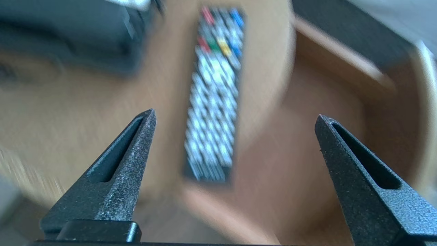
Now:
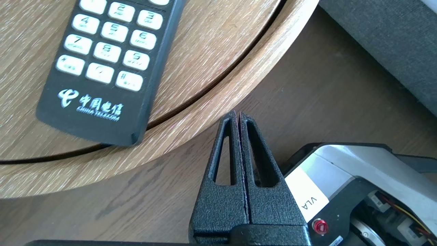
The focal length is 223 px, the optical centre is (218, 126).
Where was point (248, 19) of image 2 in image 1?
[255, 90]
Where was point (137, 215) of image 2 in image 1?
[171, 219]
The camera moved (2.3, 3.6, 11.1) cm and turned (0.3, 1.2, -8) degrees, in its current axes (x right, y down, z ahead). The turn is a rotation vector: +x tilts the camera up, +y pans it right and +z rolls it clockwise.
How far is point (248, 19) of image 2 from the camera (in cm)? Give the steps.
Same point in image 1: (255, 90)
Lens distortion: small
With the camera's turn undone = (255, 90) rotated by (-0.3, -1.2, 8) degrees = (255, 96)
Disparity in y = 96 - 19 = 77 px
Pixels from centre = 96 - 126 = -30 px
Depth = (focal length × move down - pixels from centre × move ahead) / disparity = (223 × 3.6 - (-30) × 11.1) / 77 = (802.8 - (-333)) / 77 = 1135.8 / 77 = 14.8 cm
